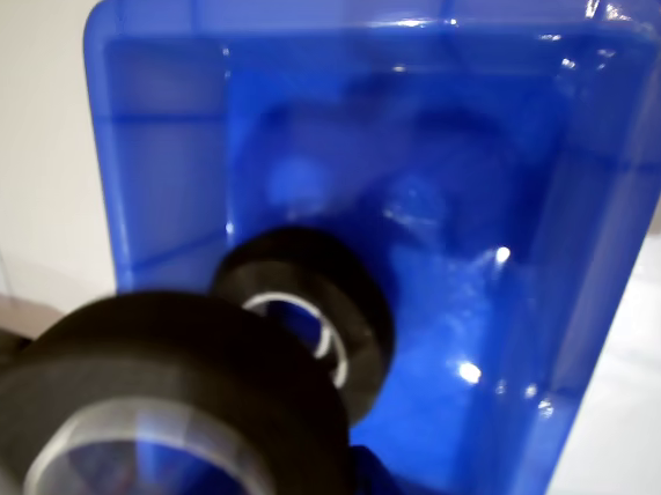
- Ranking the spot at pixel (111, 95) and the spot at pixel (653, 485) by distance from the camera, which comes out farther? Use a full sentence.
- Of the two, the spot at pixel (111, 95) and the spot at pixel (653, 485), the farther is the spot at pixel (653, 485).
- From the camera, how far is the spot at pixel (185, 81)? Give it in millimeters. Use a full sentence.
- Seen from the camera, the spot at pixel (185, 81) lies at a depth of 143 millimetres.
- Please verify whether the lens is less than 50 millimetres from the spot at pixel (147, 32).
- No
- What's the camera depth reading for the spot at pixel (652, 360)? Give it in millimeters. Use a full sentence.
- The depth of the spot at pixel (652, 360) is 144 millimetres.
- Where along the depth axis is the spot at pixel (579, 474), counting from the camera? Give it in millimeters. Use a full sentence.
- The distance from the camera to the spot at pixel (579, 474) comes out to 171 millimetres.
